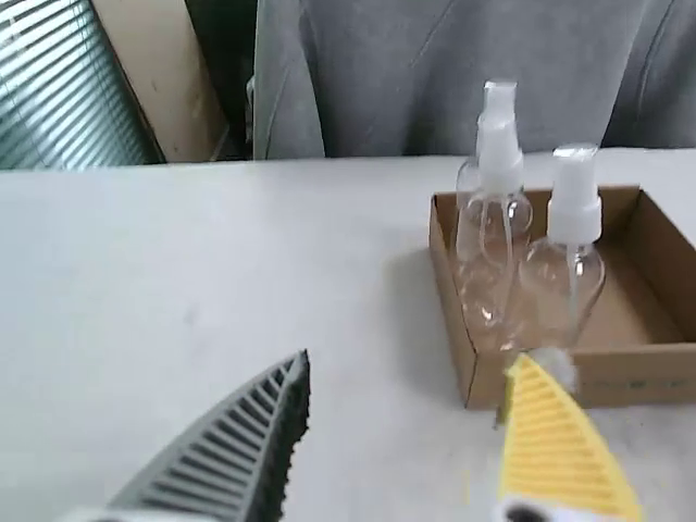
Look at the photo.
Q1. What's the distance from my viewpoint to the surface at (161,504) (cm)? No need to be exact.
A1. Around 7 centimetres.

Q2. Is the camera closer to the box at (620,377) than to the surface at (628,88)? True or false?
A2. true

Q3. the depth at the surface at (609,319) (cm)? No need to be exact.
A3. Depth: 33 centimetres.

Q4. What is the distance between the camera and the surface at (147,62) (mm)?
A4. Approximately 1244 millimetres.

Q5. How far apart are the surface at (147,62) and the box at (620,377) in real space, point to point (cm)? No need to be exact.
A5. approx 131 centimetres

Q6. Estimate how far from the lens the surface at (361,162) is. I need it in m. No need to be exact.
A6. 0.50 metres.

